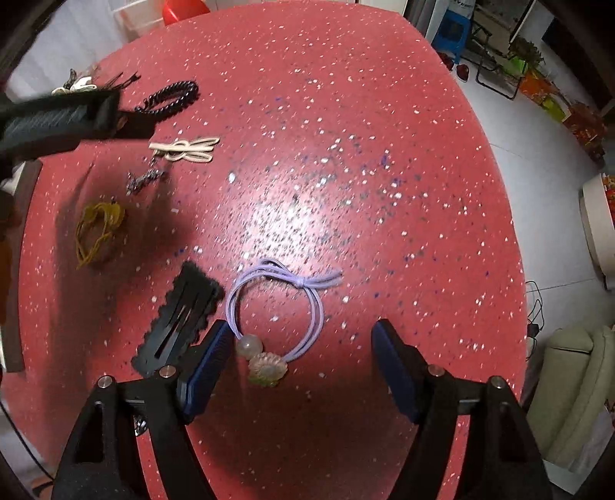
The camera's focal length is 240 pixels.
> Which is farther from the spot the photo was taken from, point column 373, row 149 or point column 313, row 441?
point column 373, row 149
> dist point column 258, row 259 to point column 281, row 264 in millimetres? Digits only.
13
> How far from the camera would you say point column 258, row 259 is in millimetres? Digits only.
127
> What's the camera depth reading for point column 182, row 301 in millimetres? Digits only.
116
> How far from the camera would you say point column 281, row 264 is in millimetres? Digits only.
126
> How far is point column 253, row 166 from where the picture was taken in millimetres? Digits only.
137
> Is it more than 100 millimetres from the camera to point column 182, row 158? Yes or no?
yes
